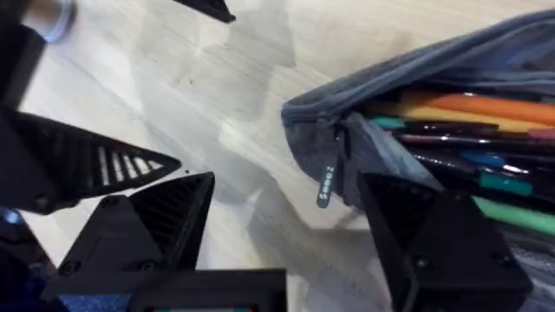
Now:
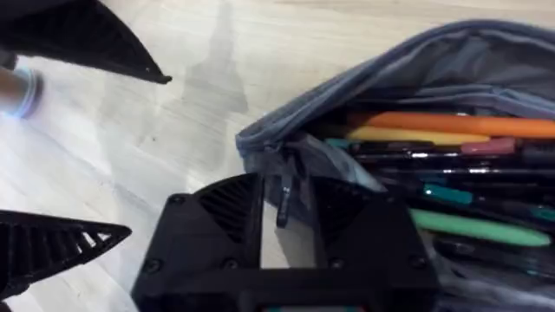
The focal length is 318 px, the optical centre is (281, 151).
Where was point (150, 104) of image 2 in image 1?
[190, 46]
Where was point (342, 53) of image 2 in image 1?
[406, 17]
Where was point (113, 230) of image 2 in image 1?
[164, 161]
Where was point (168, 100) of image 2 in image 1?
[210, 43]
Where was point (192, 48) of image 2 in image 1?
out of view
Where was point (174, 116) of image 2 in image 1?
[215, 61]
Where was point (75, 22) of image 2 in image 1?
out of view
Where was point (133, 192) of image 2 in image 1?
[165, 132]
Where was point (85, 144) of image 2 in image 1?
[117, 78]
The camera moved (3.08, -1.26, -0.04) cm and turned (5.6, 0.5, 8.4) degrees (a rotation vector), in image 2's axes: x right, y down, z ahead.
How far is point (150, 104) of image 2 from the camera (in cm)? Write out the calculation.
In image 1: (190, 46)
Lens distortion: small
Without the rotation = (190, 46) rotated by (-5.6, -0.5, -8.4) degrees = (177, 93)
Parallax in x = 177 − 150 = 27 px
Pixels from centre = 177 − 281 = -104 px
Depth = (focal length × move right − pixels from centre × move ahead) ÷ parallax = (318 × 3.08 − (-104) × (-0.04)) ÷ 27 = (979.44 − 4.16) ÷ 27 = 975.28 ÷ 27 = 36.1 cm
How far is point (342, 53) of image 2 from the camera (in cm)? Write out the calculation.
In image 1: (406, 17)
Lens distortion: small
Without the rotation = (406, 17) rotated by (-5.6, -0.5, -8.4) degrees = (380, 37)
Parallax in x = 380 − 342 = 38 px
Pixels from centre = 380 − 281 = 99 px
Depth = (focal length × move right − pixels from centre × move ahead) ÷ parallax = (318 × 3.08 − 99 × (-0.04)) ÷ 38 = (979.44 − (-3.96)) ÷ 38 = 983.4 ÷ 38 = 25.9 cm
